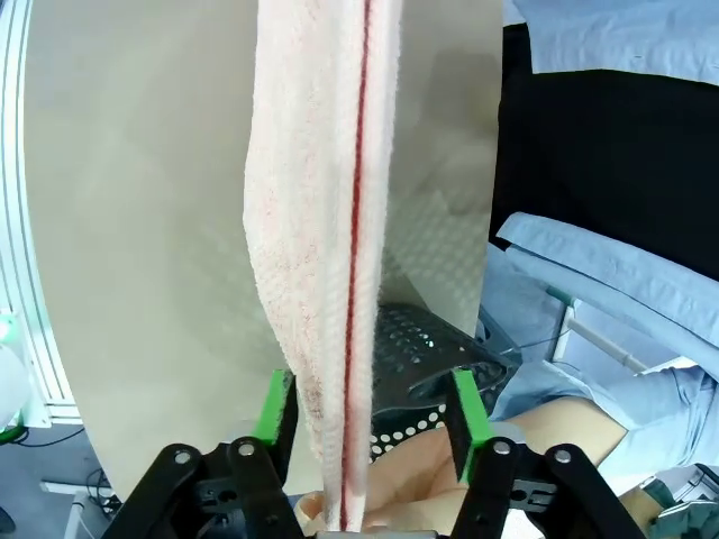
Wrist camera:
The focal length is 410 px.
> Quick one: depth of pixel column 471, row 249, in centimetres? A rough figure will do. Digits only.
54
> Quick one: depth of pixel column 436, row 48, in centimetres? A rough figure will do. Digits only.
44
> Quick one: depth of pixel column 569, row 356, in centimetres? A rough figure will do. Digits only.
193
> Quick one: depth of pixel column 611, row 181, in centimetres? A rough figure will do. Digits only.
36
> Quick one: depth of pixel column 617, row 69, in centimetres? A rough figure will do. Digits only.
33
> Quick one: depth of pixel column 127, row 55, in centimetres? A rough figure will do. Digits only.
35
